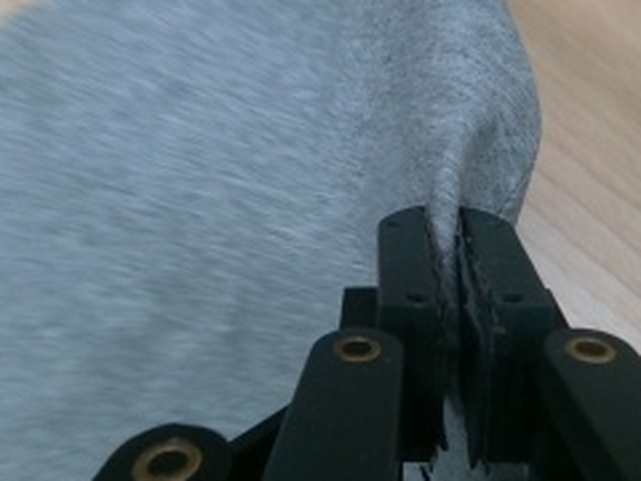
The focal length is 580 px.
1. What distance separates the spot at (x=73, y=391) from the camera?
152 mm
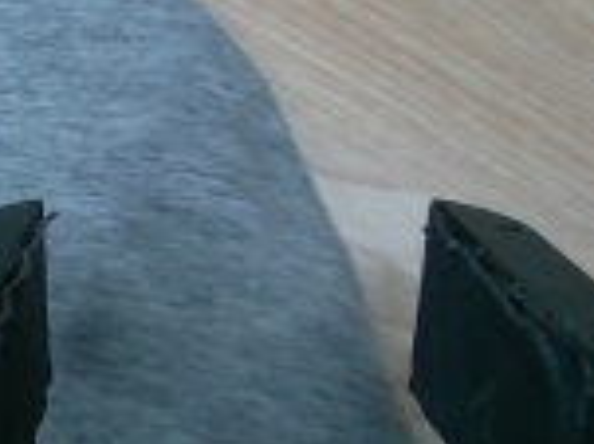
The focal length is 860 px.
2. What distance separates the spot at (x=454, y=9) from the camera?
136 mm
